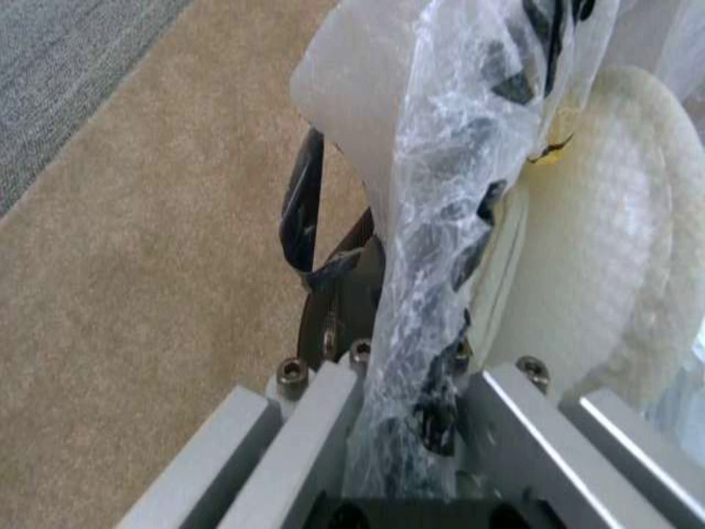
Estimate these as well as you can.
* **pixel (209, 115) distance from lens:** 50.5 centimetres
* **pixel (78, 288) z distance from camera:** 36.9 centimetres
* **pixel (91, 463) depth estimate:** 31.5 centimetres
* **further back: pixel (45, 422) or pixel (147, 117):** Pixel (147, 117)
